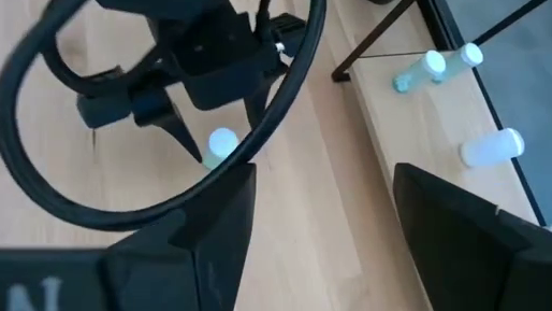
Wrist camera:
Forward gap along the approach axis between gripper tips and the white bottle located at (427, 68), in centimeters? around 27.8 centimeters
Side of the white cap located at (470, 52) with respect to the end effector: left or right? right
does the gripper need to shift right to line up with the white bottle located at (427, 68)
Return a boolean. true
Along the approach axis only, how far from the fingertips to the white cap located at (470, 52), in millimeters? around 313 millimeters
